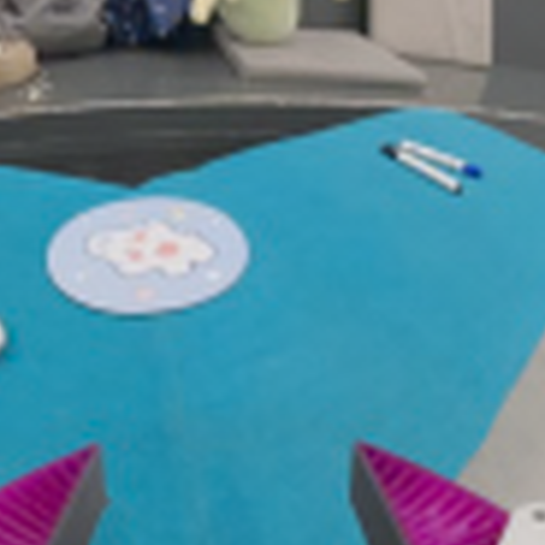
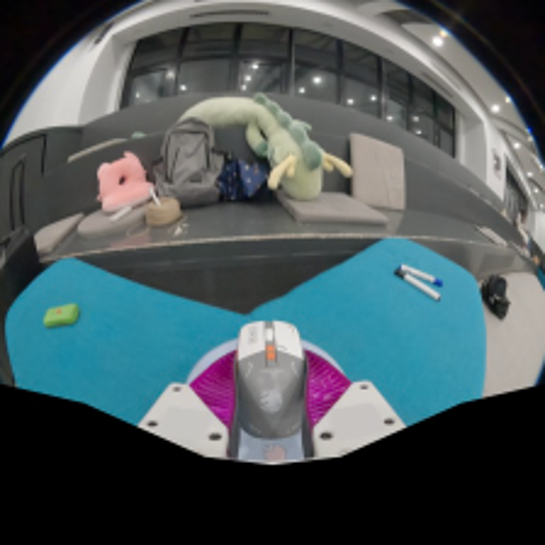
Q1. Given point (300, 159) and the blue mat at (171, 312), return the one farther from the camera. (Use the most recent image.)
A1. Point (300, 159).

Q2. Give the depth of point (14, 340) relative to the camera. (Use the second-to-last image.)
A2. About 39.1 cm.

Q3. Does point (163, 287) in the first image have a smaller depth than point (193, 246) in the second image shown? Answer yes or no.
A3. Yes.

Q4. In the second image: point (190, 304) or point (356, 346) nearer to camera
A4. Point (356, 346).

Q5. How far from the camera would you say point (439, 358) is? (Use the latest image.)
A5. About 25.2 cm.

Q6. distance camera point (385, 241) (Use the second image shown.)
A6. About 68.9 cm.

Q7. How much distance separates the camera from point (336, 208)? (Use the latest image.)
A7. About 88.9 cm.

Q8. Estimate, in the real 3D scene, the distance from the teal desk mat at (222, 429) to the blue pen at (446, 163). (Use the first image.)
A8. About 59.0 cm.

